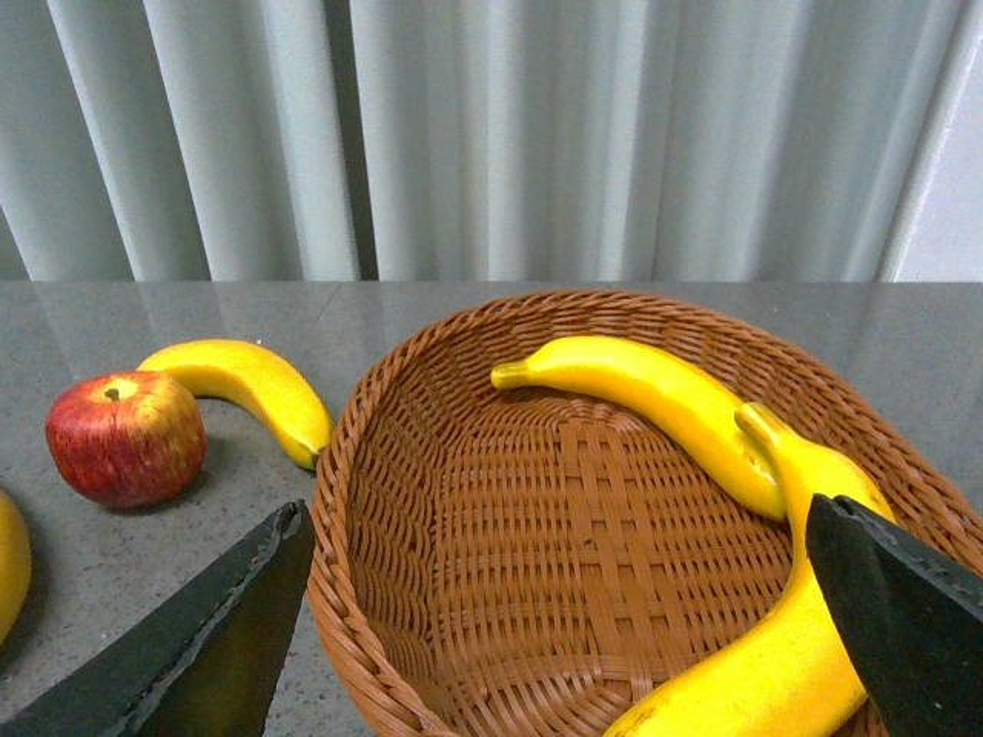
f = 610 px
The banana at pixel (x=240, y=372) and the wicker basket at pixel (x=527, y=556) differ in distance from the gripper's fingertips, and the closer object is the wicker basket.
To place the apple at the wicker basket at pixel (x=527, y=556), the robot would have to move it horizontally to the right in the image.
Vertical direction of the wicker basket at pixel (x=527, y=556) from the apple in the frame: down
